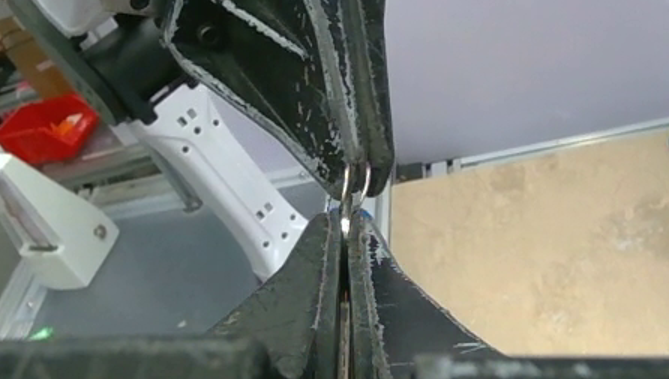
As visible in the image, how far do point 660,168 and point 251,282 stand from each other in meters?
0.496

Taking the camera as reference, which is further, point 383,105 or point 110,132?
point 110,132

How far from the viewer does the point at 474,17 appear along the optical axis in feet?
2.457

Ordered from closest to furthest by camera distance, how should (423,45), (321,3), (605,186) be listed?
(321,3), (605,186), (423,45)

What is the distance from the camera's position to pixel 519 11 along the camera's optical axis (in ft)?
2.421

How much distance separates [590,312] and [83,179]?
2.849 ft

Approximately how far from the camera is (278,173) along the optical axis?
0.947m

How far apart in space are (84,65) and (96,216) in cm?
48.1

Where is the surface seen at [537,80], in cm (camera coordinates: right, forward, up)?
(25.4, 80.0, 13.7)

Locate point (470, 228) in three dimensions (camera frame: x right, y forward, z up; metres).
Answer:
(0.158, 0.759, -0.045)

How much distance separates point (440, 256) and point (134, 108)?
15.36 inches

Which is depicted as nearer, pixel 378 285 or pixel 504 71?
pixel 378 285

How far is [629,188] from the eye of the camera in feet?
2.346

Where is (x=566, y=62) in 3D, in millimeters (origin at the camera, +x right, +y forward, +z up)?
(283, 779, 156)

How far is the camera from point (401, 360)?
7.3 cm

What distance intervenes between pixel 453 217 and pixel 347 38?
64.4 centimetres

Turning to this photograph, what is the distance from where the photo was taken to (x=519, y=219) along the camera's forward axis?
2.436ft

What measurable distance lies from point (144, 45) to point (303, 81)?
380 mm

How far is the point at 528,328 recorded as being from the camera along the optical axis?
646 millimetres

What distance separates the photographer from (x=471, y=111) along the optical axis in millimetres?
846

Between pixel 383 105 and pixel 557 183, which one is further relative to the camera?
pixel 557 183

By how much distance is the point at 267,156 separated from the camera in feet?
3.058

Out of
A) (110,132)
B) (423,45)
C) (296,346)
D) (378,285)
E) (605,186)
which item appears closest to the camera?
(296,346)
